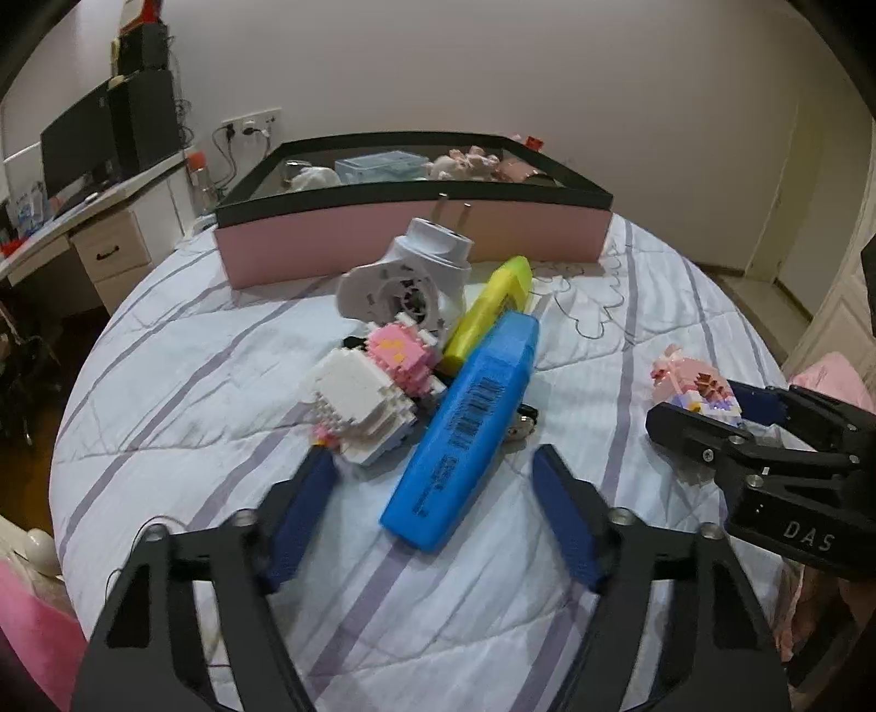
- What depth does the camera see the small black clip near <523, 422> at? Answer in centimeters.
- 12.8 centimeters
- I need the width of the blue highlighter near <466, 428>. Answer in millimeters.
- 25 millimeters
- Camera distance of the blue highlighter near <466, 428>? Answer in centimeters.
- 10.9 centimeters
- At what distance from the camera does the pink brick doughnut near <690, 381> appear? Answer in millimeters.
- 120 millimeters
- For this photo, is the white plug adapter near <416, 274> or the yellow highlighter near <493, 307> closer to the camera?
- the white plug adapter
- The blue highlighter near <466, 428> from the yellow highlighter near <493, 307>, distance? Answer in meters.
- 0.072 meters
